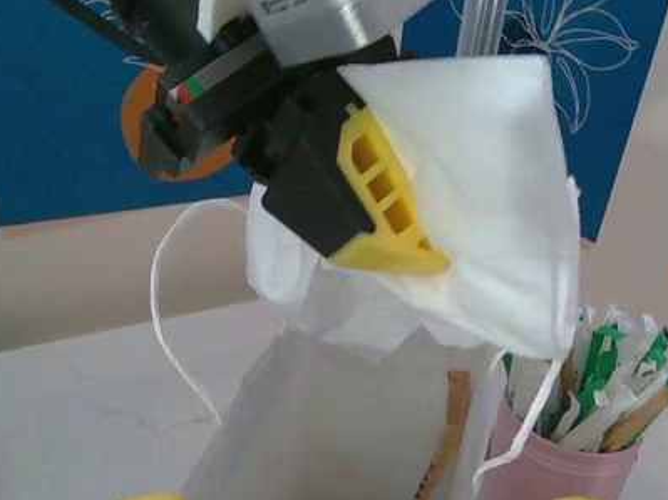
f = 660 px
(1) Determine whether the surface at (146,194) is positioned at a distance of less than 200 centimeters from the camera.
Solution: Yes
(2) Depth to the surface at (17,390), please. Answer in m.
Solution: About 0.696 meters
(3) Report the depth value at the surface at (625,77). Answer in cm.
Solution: About 77.4 centimeters
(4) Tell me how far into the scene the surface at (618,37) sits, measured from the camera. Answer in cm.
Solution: About 77.4 centimeters
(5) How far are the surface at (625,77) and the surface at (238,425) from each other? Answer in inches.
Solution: About 26.2 inches
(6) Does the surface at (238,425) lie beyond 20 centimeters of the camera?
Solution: Yes
